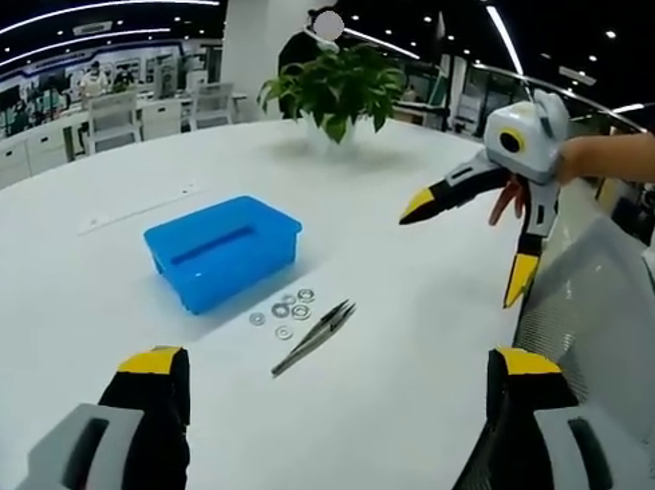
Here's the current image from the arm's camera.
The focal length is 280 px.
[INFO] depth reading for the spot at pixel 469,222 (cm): 52.1
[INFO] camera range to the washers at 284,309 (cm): 29.6
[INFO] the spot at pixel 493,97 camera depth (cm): 408.1
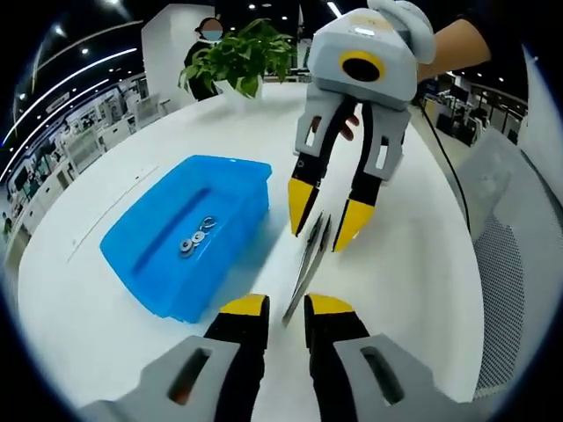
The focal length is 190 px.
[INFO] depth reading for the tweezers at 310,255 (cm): 17.0
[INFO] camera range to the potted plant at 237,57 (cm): 39.1
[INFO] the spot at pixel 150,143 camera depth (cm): 44.3
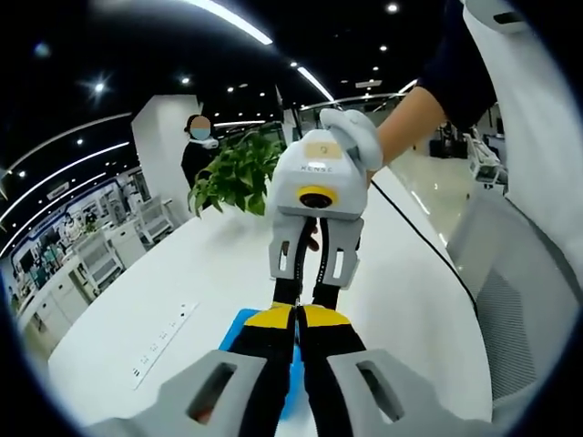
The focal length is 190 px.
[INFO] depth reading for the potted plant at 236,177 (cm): 57.5
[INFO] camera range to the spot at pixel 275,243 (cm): 17.1
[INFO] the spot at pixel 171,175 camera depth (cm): 257.6
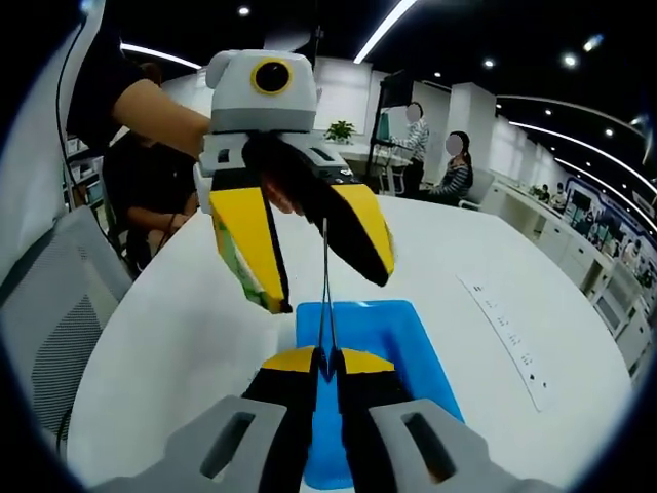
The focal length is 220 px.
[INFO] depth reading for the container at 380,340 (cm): 23.2
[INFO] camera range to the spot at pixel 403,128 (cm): 176.7
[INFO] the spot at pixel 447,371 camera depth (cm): 19.7
